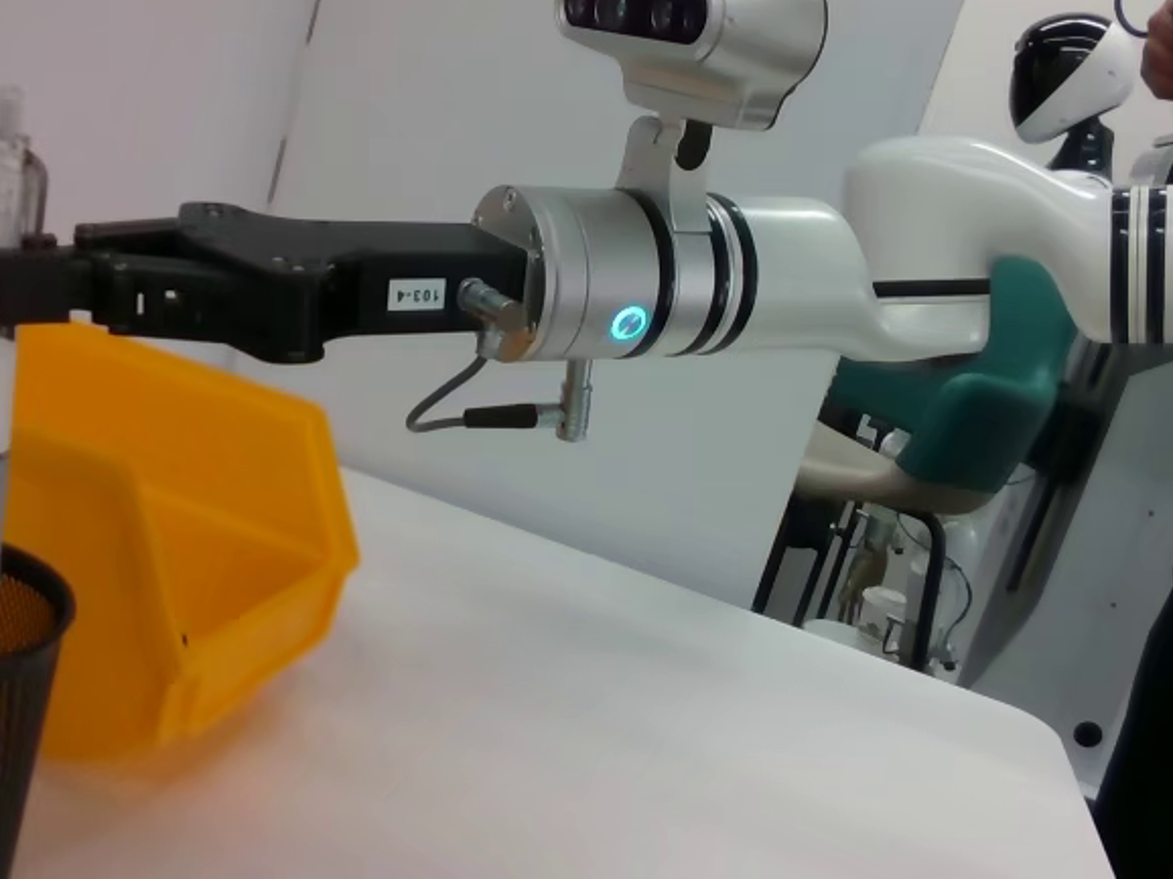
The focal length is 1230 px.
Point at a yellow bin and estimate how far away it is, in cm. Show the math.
Location: (185, 516)
Edges: (166, 773), (194, 362)
Size in the image = √((194 - 166)² + (773 - 362)²) = 412 px
Actual size ≈ 17.2 cm
Distance = focal length · actual size / size in the image = 1230 · 17.2 / 412 = 51.3 cm
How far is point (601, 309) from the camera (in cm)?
41.0
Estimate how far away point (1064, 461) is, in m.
2.008
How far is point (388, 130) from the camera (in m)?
0.827
